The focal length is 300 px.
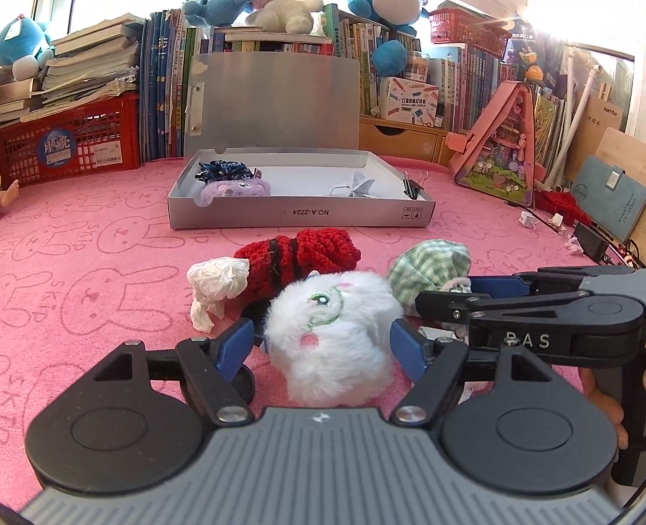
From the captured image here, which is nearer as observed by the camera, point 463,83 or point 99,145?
point 99,145

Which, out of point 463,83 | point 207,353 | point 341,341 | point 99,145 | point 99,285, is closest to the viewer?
point 207,353

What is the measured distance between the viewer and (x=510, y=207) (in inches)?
19.61

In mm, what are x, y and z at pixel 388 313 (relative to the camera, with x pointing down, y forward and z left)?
(28, 139, -31)

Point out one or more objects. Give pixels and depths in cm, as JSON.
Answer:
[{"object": "plush", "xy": [331, 335], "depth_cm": 12.4}, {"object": "box", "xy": [301, 210], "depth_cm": 30.7}]

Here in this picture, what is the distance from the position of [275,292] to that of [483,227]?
33.3cm

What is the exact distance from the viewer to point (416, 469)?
0.043 meters

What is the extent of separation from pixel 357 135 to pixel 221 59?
0.973ft

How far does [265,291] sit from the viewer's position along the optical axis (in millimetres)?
190

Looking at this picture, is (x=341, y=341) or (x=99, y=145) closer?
(x=341, y=341)

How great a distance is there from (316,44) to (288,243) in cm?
48.7

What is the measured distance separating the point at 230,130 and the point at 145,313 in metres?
0.399

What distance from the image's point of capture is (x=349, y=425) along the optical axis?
2.22 inches

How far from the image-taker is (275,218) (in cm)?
30.6

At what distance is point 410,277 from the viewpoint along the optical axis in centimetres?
20.2

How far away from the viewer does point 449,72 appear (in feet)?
1.789

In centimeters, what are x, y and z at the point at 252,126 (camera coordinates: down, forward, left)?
(-22.9, 50.0, 12.5)

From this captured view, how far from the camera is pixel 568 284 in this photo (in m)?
0.147
